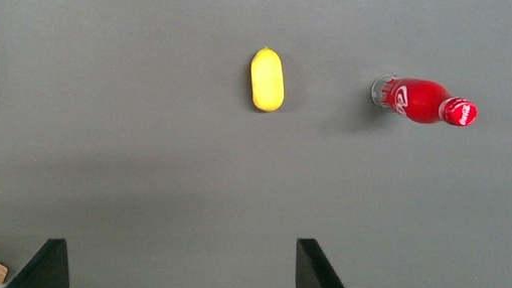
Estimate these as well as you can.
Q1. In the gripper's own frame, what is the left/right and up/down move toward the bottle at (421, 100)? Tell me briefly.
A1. Shift 258 mm right and 32 mm up.

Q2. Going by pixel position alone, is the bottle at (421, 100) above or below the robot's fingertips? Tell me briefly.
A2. In the shot, the bottle at (421, 100) is above the robot's fingertips.

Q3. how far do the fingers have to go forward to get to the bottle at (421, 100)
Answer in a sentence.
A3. Only counting the approach direction, the bottle at (421, 100) is forward of the fingertip plane by 289 mm.

